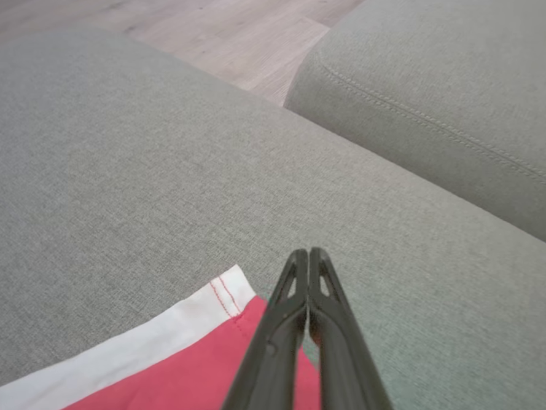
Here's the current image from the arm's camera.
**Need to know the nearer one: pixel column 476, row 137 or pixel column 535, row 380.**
Pixel column 535, row 380.

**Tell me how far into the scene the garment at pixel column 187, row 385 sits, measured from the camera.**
Around 14.5 cm.

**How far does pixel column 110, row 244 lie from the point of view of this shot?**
Around 20.0 cm.

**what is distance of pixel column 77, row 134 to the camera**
Around 27.5 cm.

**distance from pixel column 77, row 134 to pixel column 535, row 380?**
Around 36.5 cm.

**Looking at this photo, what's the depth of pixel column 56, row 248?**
Around 20.1 cm.

